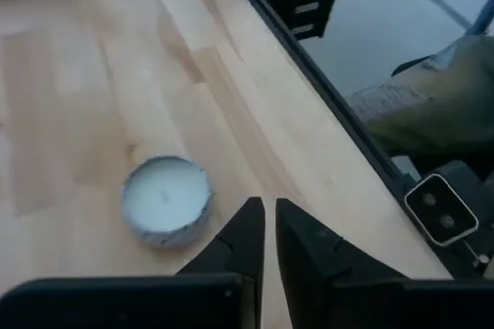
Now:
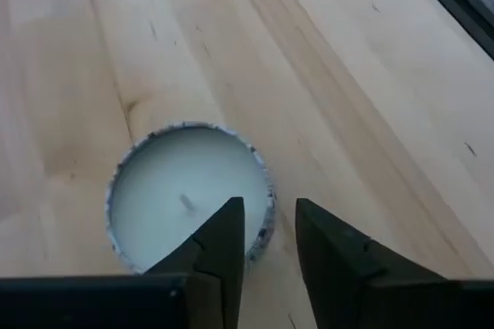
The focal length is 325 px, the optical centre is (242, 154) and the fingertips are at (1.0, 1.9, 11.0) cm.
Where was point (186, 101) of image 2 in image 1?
[166, 146]
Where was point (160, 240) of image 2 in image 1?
[154, 215]
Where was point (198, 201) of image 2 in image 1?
[171, 196]
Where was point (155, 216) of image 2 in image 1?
[148, 202]
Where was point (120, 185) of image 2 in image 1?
[130, 185]
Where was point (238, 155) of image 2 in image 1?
[193, 172]
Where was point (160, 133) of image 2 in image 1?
[153, 159]
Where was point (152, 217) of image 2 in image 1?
[147, 202]
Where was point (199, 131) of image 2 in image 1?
[173, 160]
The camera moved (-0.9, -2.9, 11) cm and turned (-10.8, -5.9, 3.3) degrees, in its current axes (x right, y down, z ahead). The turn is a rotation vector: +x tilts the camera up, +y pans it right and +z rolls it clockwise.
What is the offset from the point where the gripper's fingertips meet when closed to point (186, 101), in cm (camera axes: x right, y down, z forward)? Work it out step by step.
Match in image 1: (166, 146)
Lens distortion: small
Corrected for the turn = (166, 146) rotated by (10.8, 5.9, -3.3) degrees = (197, 88)
Shift in y = 88 - 101 = -13 px
Pixels from centre = 88 - 154 = -66 px
Depth = (focal length * move down - pixels from centre * move ahead) / shift = (325 * (-2.9) - (-66) * 11) / (-13) = (-942.5 - (-726)) / (-13) = -216.5 / (-13) = 16.7 cm
Right of the camera = (x - centre x) * depth / focal length = (186 - 242) * 16.7 / 325 = -2.9 cm
Down from the camera = (y - centre y) * depth / focal length = (101 - 154) * 16.7 / 325 = -2.7 cm
From the fingertips = (right, down, depth) - fingertips = (-2.9, -2.7, 16.7) - (1.0, 1.9, 11.0) = (-3.9, -4.6, 5.7) cm
Between the fingers? no
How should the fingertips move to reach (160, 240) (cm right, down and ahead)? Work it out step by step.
Match in image 1: (154, 215)
Lens distortion: small
Corrected for the turn = (154, 215) rotated by (10.8, 5.9, -3.3) degrees = (192, 156)
Shift in y = 156 - 240 = -84 px
Pixels from centre = 156 - 154 = 2 px
Depth = (focal length * move down - pixels from centre * move ahead) / shift = (325 * (-2.9) - 2 * 11) / (-84) = (-942.5 - 22) / (-84) = -964.5 / (-84) = 11.5 cm
Right of the camera = (x - centre x) * depth / focal length = (160 - 242) * 11.5 / 325 = -2.9 cm
Down from the camera = (y - centre y) * depth / focal length = (240 - 154) * 11.5 / 325 = 3.0 cm
From the fingertips = (right, down, depth) - fingertips = (-2.9, 3.0, 11.5) - (1.0, 1.9, 11.0) = (-3.9, 1.1, 0.5) cm
Between the fingers? maybe
